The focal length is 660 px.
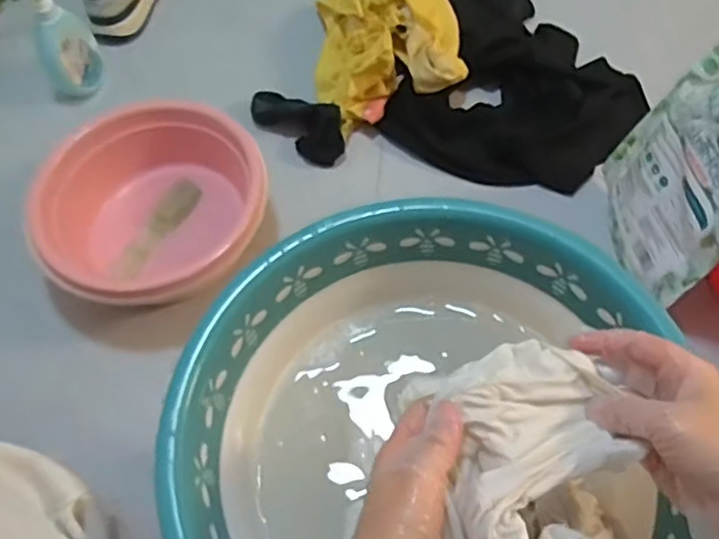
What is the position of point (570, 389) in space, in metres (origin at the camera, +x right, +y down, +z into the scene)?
(0.126, 0.072, 0.392)

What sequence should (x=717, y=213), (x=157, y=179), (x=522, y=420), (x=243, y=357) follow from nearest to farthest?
(x=522, y=420) < (x=243, y=357) < (x=717, y=213) < (x=157, y=179)

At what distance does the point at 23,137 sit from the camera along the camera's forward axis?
1.258 meters

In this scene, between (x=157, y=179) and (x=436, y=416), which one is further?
(x=157, y=179)

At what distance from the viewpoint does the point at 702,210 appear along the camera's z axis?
2.468 ft

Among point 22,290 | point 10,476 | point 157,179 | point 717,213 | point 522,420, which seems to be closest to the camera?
point 522,420

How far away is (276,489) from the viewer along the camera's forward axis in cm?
50.8

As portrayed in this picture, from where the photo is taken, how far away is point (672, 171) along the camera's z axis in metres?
0.797

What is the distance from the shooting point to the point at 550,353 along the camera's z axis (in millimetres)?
405

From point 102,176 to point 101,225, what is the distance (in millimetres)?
66

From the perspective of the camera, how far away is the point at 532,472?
36.0 cm

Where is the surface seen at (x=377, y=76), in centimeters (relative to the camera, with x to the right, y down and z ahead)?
(2.7, -29.3, 100.8)

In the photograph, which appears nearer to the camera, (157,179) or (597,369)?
(597,369)

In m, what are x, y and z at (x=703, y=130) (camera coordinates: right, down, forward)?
(0.388, -0.157, 0.743)

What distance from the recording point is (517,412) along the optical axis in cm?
38.3

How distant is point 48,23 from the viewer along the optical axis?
3.329ft

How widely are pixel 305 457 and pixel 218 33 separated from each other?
185.3 cm

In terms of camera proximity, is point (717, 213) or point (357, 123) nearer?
point (717, 213)

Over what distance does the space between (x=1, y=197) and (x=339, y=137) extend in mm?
664

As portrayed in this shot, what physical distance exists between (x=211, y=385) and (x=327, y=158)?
1.965 ft

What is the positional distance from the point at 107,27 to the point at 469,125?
67.4cm

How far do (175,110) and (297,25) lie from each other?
4.339ft

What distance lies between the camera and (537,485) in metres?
0.359
